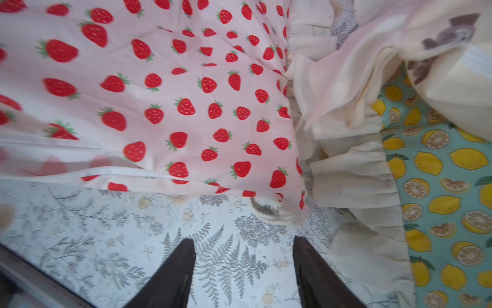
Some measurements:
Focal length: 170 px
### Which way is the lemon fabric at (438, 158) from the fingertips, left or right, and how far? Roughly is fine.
right 204mm

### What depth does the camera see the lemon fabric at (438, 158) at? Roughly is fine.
about 181mm

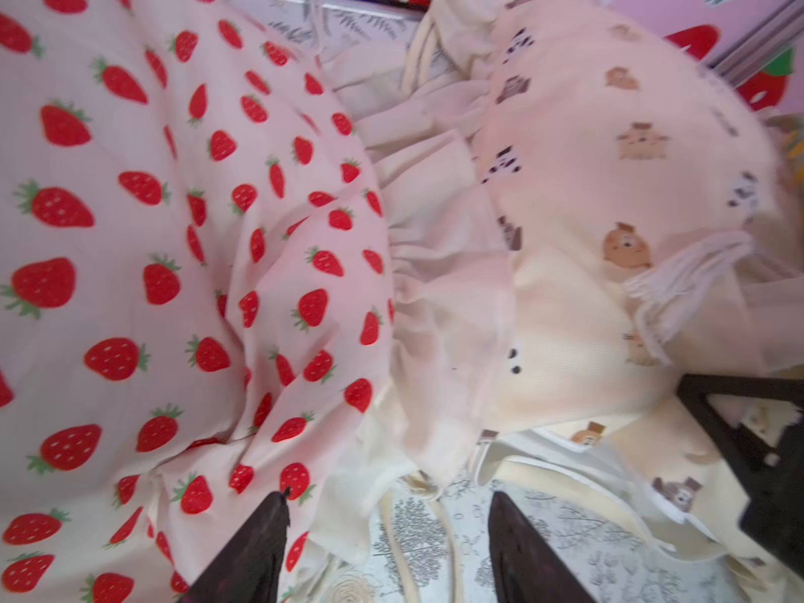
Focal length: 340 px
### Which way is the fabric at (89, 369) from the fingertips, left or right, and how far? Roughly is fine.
left 115mm

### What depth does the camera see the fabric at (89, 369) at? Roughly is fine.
about 127mm

